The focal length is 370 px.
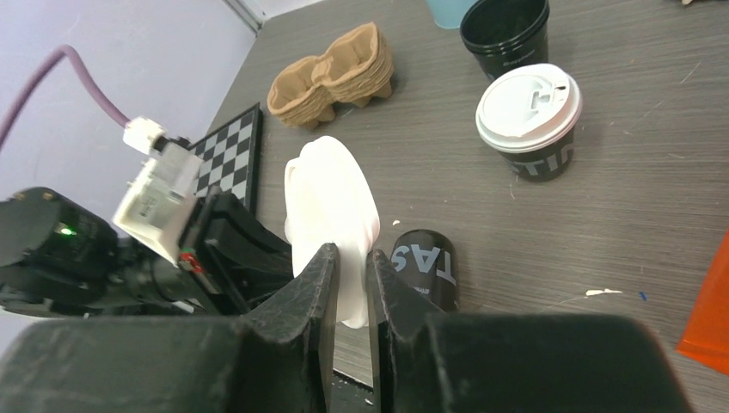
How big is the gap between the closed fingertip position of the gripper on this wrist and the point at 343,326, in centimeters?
32.8

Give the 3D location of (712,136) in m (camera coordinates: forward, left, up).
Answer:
(0.332, -0.317, 0.067)

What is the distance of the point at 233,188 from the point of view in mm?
673

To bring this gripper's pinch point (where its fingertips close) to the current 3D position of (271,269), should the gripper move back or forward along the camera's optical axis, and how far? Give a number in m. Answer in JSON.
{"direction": "forward", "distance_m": 0.140}

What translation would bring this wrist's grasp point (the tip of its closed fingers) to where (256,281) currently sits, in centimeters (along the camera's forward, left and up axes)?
(14.5, 7.9, -3.8)

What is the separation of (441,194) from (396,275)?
1.188 ft

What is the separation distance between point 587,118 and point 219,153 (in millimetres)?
642

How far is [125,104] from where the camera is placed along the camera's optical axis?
0.806 m

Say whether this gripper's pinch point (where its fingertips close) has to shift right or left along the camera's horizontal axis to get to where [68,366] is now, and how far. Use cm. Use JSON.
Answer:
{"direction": "left", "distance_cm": 2.2}

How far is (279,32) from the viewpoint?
0.901 metres

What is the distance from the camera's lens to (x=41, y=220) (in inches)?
9.04

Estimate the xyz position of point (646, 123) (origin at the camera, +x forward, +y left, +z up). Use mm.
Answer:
(366, -285, 87)

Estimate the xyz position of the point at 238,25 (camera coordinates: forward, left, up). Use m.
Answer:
(1.001, 0.329, 0.504)

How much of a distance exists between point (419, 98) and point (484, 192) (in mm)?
195

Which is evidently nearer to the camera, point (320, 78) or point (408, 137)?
point (408, 137)

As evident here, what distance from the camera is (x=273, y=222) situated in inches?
23.84

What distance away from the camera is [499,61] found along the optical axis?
15.51 inches

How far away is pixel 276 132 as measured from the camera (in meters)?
0.715

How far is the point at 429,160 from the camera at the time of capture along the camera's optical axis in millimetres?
491

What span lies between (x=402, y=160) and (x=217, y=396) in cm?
49.7

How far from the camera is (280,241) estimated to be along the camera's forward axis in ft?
1.026

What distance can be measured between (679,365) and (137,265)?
418 millimetres

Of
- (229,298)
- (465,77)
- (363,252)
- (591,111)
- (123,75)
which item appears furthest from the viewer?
(123,75)

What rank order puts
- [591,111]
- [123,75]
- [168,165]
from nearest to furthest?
1. [168,165]
2. [591,111]
3. [123,75]

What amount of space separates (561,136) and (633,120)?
124 mm

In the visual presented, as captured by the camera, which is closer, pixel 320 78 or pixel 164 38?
pixel 320 78

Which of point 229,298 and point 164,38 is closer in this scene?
point 229,298
